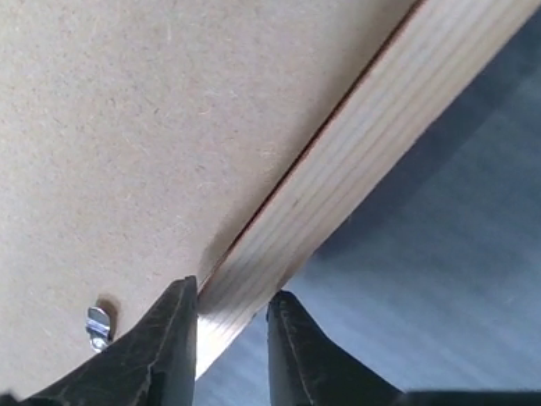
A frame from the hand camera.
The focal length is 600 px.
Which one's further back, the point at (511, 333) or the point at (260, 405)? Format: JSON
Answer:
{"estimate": "point at (260, 405)"}
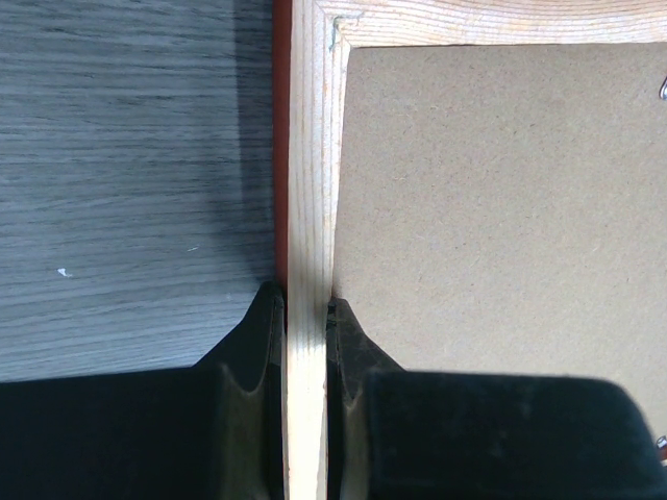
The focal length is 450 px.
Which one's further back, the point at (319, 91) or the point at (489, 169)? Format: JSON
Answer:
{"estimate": "point at (489, 169)"}
